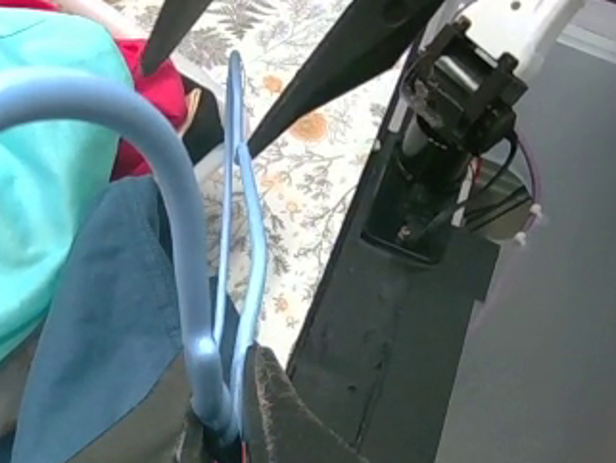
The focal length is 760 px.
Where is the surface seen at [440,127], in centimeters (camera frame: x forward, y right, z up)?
(60.2, 10.1, 8.0)

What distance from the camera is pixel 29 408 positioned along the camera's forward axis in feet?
0.994

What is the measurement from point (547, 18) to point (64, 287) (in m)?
0.393

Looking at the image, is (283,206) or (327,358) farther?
(283,206)

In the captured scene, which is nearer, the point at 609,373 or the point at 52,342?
the point at 52,342

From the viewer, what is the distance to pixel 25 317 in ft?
1.295

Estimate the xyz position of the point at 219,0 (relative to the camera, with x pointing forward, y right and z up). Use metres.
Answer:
(0.777, -0.092, 0.235)

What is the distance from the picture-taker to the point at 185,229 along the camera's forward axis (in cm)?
10.9

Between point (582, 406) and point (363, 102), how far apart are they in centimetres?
33.3

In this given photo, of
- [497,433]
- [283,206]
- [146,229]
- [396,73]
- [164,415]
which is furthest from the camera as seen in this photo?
[396,73]

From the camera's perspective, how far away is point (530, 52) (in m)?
0.563

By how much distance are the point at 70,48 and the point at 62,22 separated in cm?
2.0

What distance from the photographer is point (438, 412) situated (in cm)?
56.8

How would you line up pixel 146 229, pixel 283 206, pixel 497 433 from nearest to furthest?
1. pixel 146 229
2. pixel 497 433
3. pixel 283 206

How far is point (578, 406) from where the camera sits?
599mm

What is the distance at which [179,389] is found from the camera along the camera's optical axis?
0.113m

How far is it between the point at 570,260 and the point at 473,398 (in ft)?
0.577

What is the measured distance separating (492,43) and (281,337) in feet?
0.874

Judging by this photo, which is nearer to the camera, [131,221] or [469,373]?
[131,221]

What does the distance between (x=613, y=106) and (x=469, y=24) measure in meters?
0.304

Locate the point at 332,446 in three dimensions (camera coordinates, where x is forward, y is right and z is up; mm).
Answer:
(91, 3, -26)

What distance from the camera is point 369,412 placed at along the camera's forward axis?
0.555 m

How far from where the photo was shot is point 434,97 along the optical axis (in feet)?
1.936
